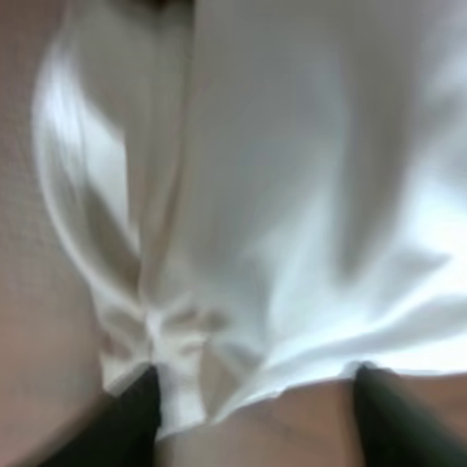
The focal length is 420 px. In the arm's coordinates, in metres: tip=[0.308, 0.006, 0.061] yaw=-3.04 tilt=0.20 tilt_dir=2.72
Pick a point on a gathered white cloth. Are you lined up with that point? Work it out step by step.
Gathered white cloth: pixel (353, 177)
Spot straight below the gripper: (225, 250)
Error right in the picture ≈ 0.042 m
Error up in the picture ≈ 0.023 m
Picture right, in the arm's axes = (cos(yaw), sin(yaw)) = (cos(-3.04), sin(-3.04)) = (-0.995, -0.101)
Picture up, in the arm's axes = (-sin(yaw), cos(yaw)) = (0.101, -0.995)
Move = error right × picture right + error up × picture up = 0.042 × (-0.995, -0.101) + 0.023 × (0.101, -0.995) = (-0.039, -0.027) m
Goal = tip + move = (0.308, 0.006) + (-0.039, -0.027) = (0.269, -0.021) m
Length of the move = √((-0.039)² + (-0.027)²) = 0.047 m
Lined up (within 0.02 m)? 0.047 ≥ 0.02, so no
